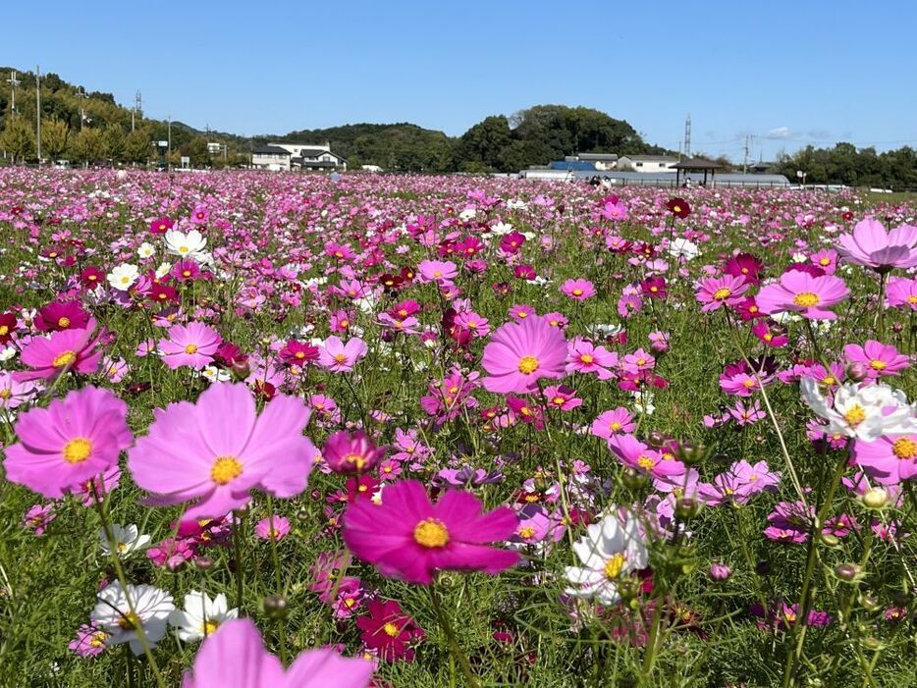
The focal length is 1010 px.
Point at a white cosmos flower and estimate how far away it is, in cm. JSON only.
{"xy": [607, 558], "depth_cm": 60.7}
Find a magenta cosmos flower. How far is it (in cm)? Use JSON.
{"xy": [224, 450], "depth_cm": 50.6}
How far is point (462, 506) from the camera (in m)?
0.52
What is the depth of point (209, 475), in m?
0.50
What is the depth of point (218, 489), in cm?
49.1
